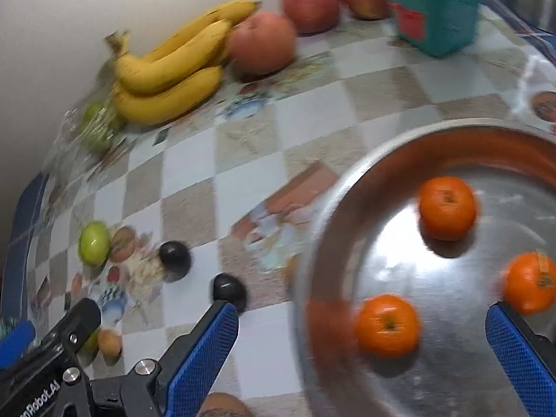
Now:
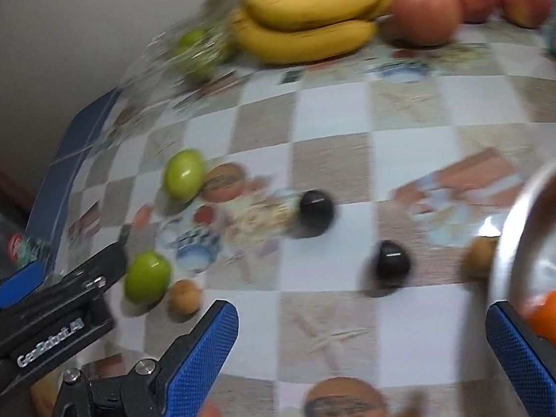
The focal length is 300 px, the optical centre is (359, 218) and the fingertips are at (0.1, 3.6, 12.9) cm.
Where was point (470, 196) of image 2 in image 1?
[295, 216]
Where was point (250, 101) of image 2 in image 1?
[134, 167]
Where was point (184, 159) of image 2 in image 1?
[91, 230]
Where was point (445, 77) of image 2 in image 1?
[280, 101]
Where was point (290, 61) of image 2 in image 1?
[161, 120]
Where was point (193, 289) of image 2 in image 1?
[112, 337]
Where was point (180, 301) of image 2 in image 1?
[105, 348]
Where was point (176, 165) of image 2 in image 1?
[85, 237]
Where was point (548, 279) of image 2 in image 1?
[379, 283]
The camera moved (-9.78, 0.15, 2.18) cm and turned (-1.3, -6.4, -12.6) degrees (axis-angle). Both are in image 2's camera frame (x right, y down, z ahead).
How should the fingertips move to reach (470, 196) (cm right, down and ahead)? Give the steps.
In image 1: (295, 216)
Lens distortion: small
Without the rotation = (295, 216) rotated by (1.3, 6.4, 12.6) degrees = (332, 199)
Disparity in x = 332 − 470 = -138 px
Pixels from centre = 332 − 359 = -27 px
Depth = (focal length × move right − pixels from centre × move ahead) ÷ disparity = (300 × (-9.78) − (-27) × 2.18) ÷ (-138) = (-2934 − (-58.86)) ÷ (-138) = -2875.14 ÷ (-138) = 20.8 cm
Right of the camera ≈ 8.1 cm
Down from the camera ≈ -1.6 cm
Offset = (right, down, depth) − fingertips = (8.1, -1.6, 20.8) − (0.1, 3.6, 12.9) = (8.0, -5.2, 7.9) cm
Between the fingers? no
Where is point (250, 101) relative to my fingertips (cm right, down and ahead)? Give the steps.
In image 1: (134, 167)
Lens distortion: too large to triangulate
Depth ≈ 27.8 cm
Right of the camera ≈ -11.2 cm
Down from the camera ≈ -12.1 cm
Offset = (right, down, depth) − fingertips = (-11.2, -12.1, 27.8) − (0.1, 3.6, 12.9) = (-11.3, -15.7, 14.9) cm
Between the fingers? no
